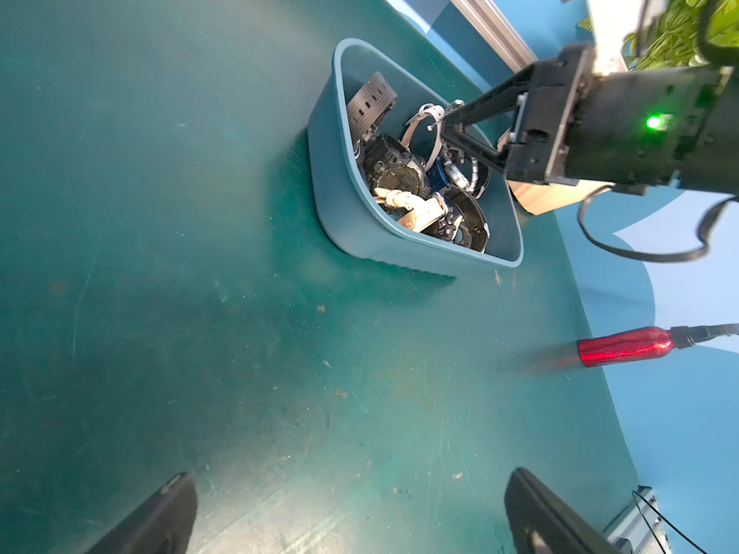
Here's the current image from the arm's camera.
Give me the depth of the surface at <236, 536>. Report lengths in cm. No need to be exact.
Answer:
15
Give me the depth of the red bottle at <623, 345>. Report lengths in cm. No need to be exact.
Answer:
52
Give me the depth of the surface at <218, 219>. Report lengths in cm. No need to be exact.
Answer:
20
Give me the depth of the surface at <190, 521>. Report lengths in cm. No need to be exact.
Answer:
8
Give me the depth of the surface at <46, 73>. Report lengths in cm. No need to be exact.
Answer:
16
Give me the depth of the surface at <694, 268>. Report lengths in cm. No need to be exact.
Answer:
57
